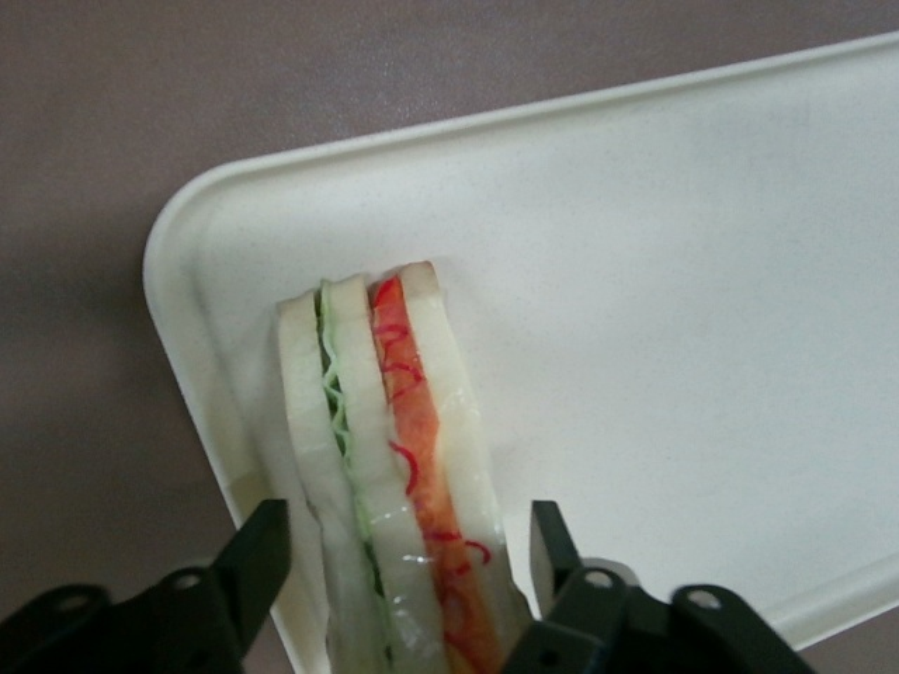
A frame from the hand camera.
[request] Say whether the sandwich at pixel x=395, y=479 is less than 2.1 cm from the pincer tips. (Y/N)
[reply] N.
